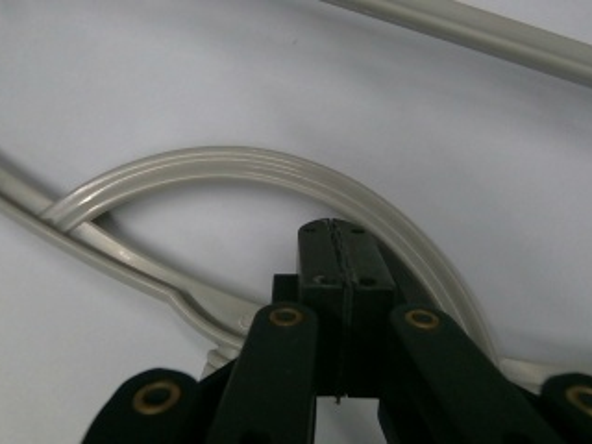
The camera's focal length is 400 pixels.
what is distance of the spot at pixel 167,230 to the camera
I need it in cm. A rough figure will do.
13
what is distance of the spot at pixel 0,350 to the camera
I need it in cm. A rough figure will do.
13
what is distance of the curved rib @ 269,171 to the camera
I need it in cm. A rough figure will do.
11
